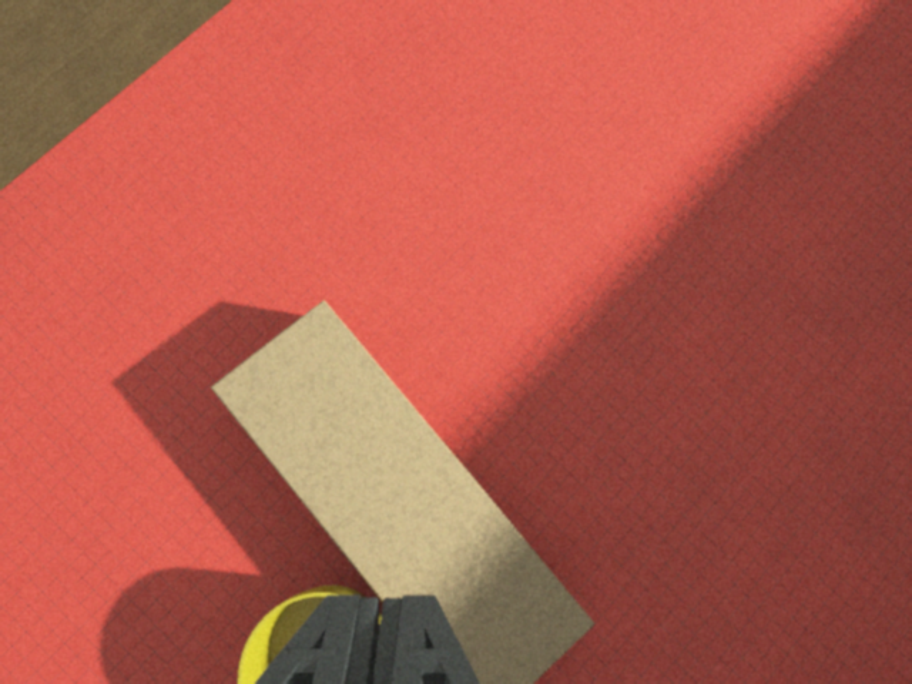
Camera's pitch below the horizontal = 78 deg
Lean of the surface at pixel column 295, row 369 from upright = 90 deg
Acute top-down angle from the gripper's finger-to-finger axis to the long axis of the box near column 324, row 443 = 50 deg
